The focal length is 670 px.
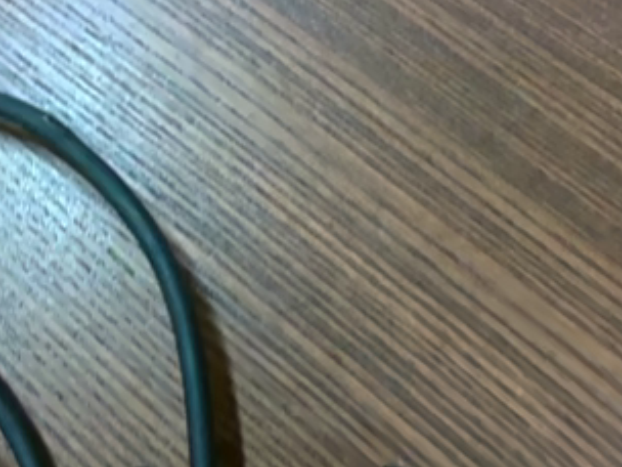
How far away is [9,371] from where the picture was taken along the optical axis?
0.345ft

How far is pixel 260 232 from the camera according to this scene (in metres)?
0.113

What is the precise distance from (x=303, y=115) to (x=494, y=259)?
4.1cm

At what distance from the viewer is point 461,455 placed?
0.102 m

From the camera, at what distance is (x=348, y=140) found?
0.118 m

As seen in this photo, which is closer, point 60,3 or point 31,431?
point 31,431

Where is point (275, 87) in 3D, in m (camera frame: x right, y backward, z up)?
(-0.007, -0.121, 0.026)

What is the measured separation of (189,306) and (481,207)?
5.2cm

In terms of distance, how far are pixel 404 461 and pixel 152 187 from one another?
62 millimetres

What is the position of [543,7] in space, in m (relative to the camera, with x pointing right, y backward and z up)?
(0.043, -0.126, 0.042)

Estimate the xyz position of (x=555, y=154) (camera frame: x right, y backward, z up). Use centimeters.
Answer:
(4.2, -11.7, 1.4)

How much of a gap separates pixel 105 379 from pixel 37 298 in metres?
0.018

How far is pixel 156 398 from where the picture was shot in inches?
4.10

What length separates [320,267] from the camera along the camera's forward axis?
0.364 ft

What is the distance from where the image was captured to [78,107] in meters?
0.119

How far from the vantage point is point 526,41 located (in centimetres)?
12.4

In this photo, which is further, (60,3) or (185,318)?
(60,3)

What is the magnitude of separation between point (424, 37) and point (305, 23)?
0.022 meters

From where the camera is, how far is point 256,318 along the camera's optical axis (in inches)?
4.26
